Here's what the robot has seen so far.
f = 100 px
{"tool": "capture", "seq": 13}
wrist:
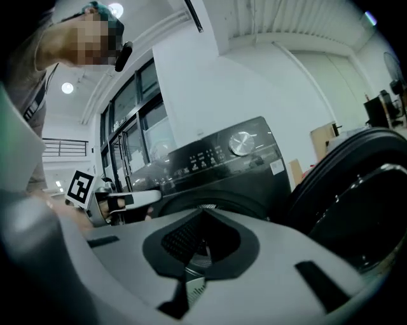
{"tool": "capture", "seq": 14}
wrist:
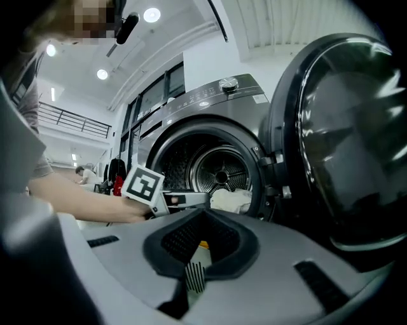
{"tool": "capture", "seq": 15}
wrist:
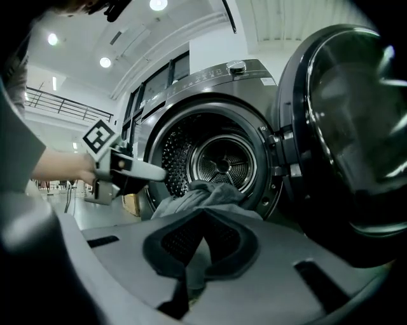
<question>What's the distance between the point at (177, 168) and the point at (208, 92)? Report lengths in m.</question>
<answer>0.537 m</answer>
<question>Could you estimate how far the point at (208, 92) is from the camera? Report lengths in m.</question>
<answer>0.253 m</answer>
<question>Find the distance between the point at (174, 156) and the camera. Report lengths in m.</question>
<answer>0.650 m</answer>
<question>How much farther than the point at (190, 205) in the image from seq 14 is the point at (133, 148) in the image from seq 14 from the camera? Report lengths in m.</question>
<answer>2.548 m</answer>
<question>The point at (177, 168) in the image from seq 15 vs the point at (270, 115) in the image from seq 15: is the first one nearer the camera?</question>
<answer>no</answer>
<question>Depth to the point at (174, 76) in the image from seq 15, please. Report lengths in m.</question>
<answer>2.455 m</answer>
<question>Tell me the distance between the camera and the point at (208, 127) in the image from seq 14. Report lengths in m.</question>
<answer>0.292 m</answer>
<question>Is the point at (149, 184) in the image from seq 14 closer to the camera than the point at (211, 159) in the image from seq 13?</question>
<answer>yes</answer>
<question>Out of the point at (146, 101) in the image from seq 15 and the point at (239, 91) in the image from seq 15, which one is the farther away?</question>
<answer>the point at (146, 101) in the image from seq 15</answer>
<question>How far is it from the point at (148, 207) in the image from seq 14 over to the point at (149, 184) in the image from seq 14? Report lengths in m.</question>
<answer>0.054 m</answer>
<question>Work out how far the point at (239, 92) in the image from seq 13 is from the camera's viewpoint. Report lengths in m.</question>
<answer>1.009 m</answer>
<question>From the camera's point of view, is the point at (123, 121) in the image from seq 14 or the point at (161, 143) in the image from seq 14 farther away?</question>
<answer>the point at (123, 121) in the image from seq 14</answer>
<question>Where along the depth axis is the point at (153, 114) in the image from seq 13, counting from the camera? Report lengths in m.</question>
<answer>1.918 m</answer>
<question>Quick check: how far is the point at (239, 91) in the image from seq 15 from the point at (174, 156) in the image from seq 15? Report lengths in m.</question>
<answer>0.546 m</answer>
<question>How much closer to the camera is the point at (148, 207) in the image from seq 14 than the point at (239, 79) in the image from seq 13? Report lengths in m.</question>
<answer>0.822 m</answer>
